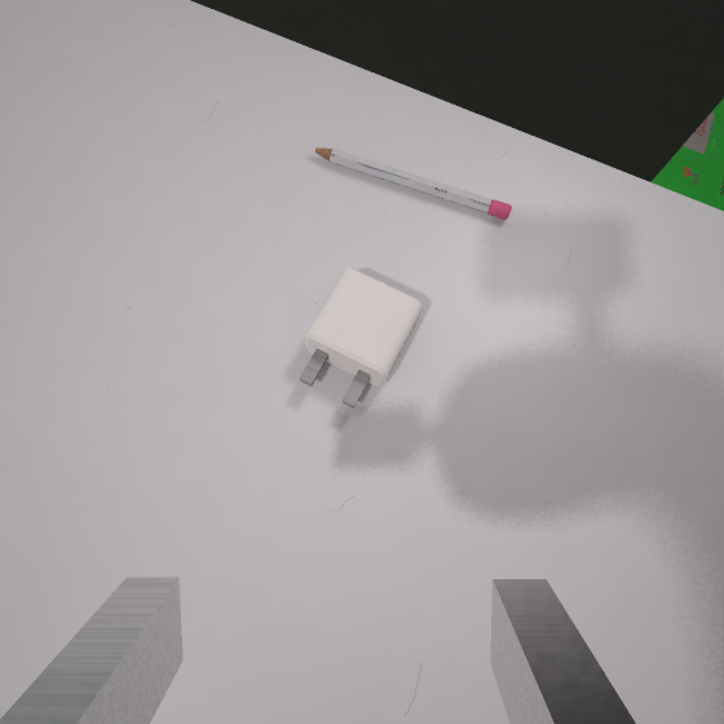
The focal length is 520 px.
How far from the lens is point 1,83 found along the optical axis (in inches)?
11.94

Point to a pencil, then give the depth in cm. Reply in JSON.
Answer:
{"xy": [415, 182], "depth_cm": 28.9}

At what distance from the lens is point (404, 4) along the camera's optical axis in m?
0.629

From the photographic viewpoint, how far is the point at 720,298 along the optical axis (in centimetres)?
28.4

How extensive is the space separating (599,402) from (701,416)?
0.052 m

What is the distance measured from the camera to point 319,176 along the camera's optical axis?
0.295 metres

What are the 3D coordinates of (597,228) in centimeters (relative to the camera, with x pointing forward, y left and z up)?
(29.5, -13.4, 7.6)

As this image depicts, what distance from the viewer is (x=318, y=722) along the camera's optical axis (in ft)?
0.662

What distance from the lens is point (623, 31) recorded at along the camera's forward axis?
21.79 inches

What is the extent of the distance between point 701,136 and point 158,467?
5.083 ft

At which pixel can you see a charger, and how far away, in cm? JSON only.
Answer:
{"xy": [361, 331], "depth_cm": 23.7}

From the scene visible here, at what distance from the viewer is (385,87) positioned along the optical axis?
0.323 m

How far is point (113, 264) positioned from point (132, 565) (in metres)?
0.147

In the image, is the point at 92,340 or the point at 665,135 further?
the point at 665,135

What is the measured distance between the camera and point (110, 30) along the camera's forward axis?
0.324 metres

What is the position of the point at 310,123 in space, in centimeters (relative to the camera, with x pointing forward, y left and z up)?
(30.8, 3.0, 14.1)

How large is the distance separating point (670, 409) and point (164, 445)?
24.3cm

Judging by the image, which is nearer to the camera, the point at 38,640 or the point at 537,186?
the point at 38,640

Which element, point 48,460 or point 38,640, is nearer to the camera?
point 38,640
